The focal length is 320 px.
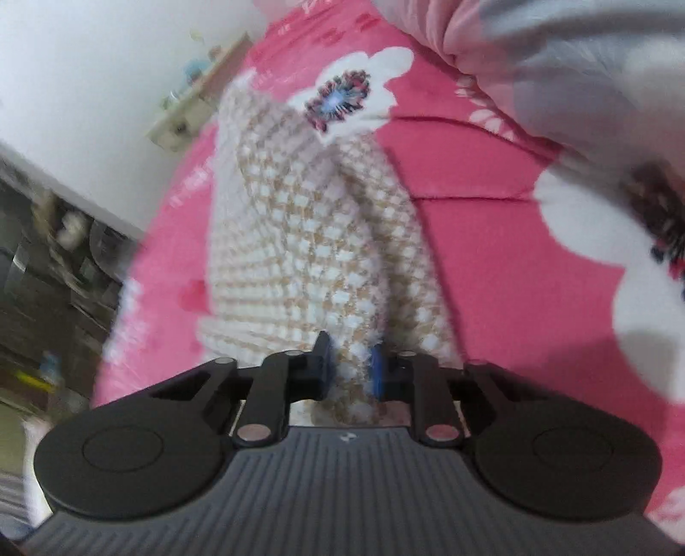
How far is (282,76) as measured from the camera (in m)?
0.59

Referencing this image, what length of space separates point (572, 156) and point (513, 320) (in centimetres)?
12.8

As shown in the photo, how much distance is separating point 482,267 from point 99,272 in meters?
2.11

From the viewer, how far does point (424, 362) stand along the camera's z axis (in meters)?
0.09

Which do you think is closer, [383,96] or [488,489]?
[488,489]

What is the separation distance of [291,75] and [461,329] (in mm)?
585

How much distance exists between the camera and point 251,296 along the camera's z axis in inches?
7.70

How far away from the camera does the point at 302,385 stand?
0.09 metres

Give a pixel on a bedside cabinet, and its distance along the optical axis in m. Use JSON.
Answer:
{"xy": [192, 107], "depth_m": 0.997}

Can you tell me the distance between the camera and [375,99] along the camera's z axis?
34.9 cm

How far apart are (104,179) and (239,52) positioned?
2.913ft

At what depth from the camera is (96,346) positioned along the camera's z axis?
7.107 feet

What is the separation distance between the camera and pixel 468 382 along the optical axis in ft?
0.26

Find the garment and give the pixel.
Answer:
(299, 223)

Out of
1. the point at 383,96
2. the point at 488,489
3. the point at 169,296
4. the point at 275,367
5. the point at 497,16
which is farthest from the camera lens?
the point at 169,296

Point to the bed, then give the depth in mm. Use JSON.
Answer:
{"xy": [556, 64], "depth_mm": 121}

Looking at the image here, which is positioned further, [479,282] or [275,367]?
[479,282]

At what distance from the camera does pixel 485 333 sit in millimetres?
185

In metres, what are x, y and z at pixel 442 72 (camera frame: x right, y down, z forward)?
(0.108, -0.211, 0.296)

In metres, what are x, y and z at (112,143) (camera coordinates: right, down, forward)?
(-1.155, -0.598, 1.198)
